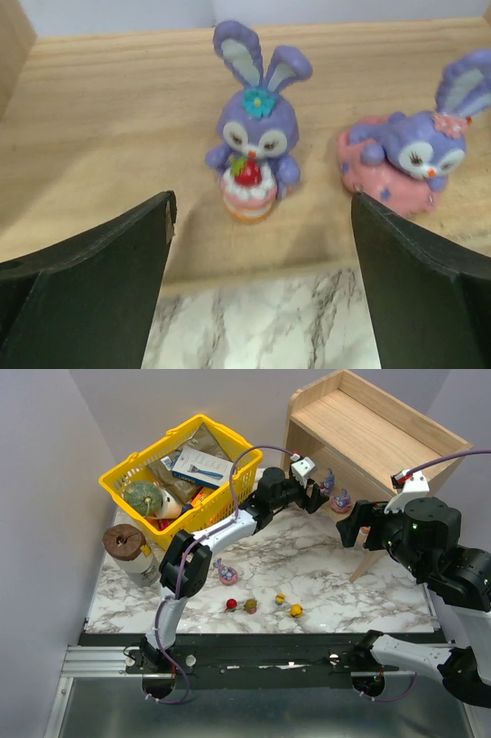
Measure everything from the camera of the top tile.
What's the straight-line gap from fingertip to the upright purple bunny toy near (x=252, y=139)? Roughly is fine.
around 3 centimetres
